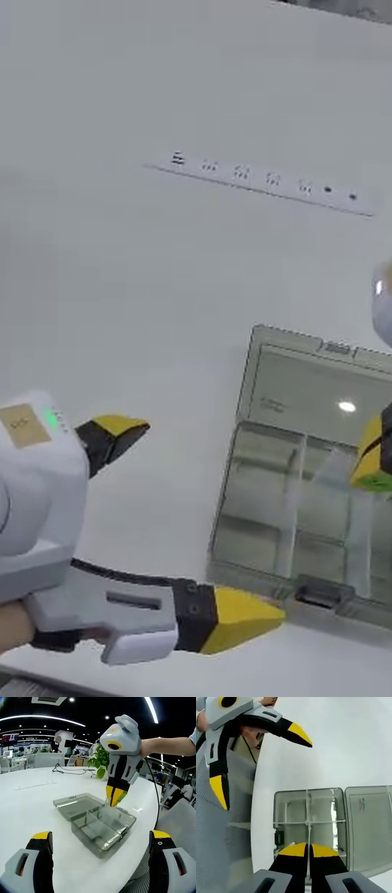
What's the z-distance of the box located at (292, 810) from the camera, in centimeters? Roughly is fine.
23
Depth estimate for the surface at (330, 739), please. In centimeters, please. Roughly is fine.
26
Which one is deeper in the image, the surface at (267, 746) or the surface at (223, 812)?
surface at (267, 746)
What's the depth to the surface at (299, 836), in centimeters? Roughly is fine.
21
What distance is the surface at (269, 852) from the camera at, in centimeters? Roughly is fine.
21
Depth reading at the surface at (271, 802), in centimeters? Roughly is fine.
24
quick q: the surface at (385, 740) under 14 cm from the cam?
No
